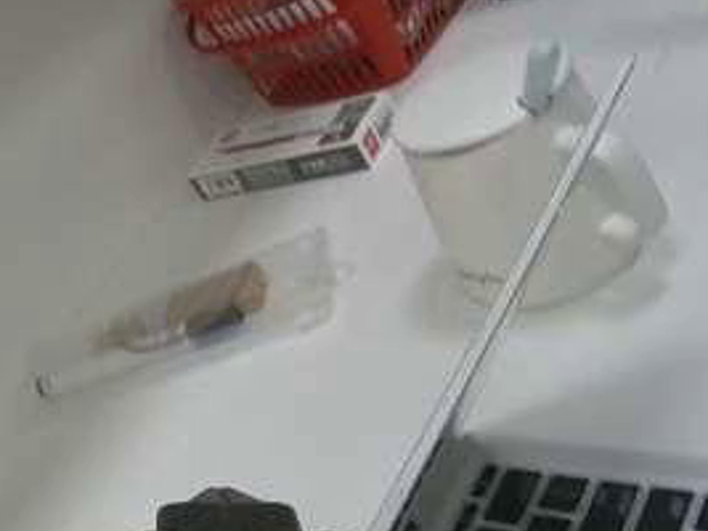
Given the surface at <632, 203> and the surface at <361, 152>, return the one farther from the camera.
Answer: the surface at <361, 152>
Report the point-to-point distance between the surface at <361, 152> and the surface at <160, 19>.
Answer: 199 millimetres
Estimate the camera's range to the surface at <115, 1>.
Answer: 709 millimetres
